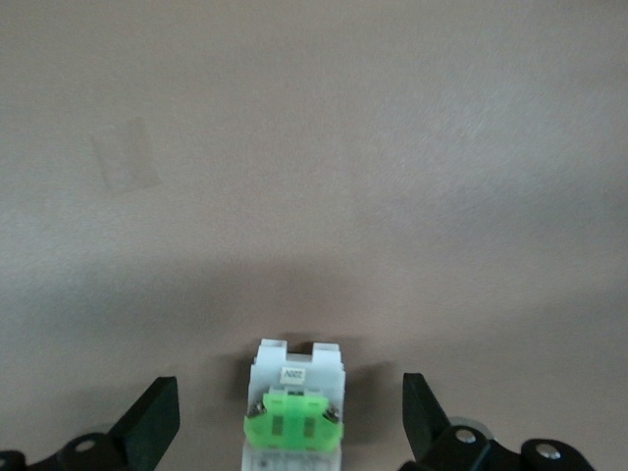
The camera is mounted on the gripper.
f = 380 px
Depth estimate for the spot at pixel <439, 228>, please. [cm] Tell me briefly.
16.6 cm from the camera.
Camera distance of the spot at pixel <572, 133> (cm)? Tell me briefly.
About 16.7 cm from the camera.
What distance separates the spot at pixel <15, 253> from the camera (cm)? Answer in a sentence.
I'd estimate 16.0 cm.
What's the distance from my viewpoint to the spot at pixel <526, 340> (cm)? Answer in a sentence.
The depth is 16.9 cm.
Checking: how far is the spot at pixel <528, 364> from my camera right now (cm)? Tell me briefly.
About 16.9 cm.
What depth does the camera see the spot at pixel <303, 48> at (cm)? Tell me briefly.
Estimated at 16.1 cm.
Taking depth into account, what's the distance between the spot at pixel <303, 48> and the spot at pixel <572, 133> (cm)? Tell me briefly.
About 12.4 cm, straight-line.
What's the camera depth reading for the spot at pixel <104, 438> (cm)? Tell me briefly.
Somewhere near 10.7 cm.
